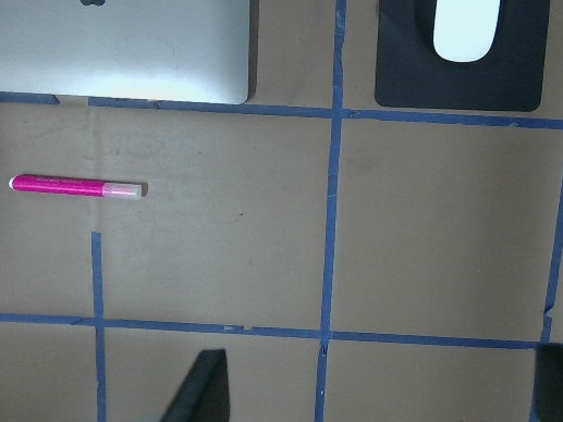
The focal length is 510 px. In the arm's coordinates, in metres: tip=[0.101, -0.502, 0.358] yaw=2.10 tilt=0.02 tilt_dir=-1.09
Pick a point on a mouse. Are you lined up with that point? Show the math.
Mouse: at (467, 4)
Where the gripper would land: (358, 193)
Offset right in the image ≈ 0.103 m
Offset up in the image ≈ 0.178 m
Image right, in the arm's axes = (cos(yaw), sin(yaw)) = (cos(2.10), sin(2.10)) = (-0.505, 0.863)
Image up, in the arm's axes = (-sin(yaw), cos(yaw)) = (-0.863, -0.505)
Move = offset right × image right + offset up × image up = 0.103 × (-0.505, 0.863) + 0.178 × (-0.863, -0.505) = (-0.206, -0.001) m
Goal = tip + move = (0.101, -0.502) + (-0.206, -0.001) = (-0.105, -0.503) m
Distance to move = √((-0.206)² + (-0.001)²) = 0.206 m
Lined up (within 0.02 m)? 0.206 ≥ 0.02, so no
